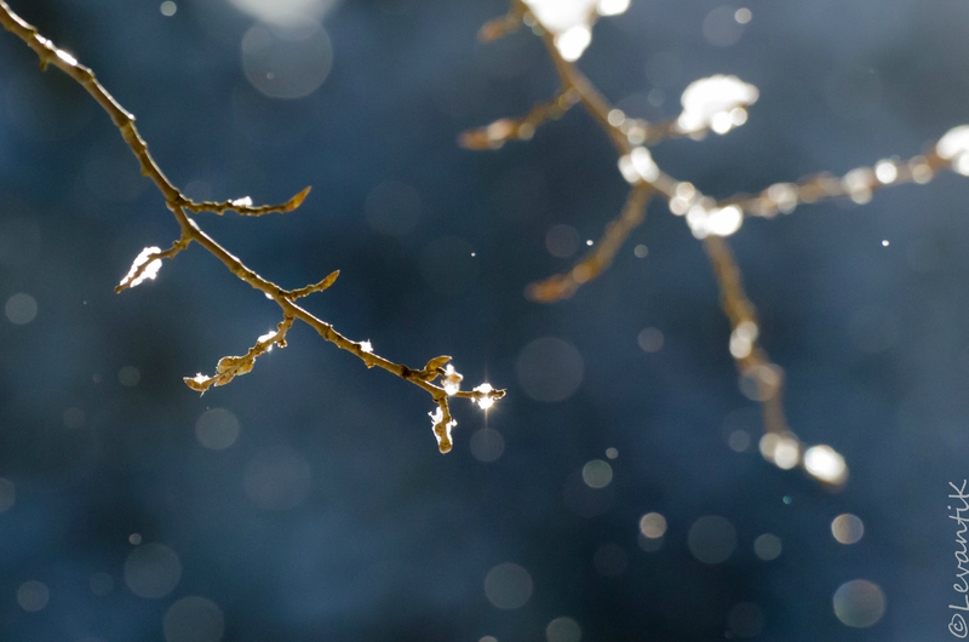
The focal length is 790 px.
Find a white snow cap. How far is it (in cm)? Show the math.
Location: (716, 103)
Edges: (680, 115), (757, 90)
Size in the image = sqrt((757 - 680)^2 + (115 - 90)^2) = 81 px
Physical size: about 2.4 cm
Distance from the camera = focal length * physical size / size in the image = 790 * 2.4 / 81 = 23.4 cm
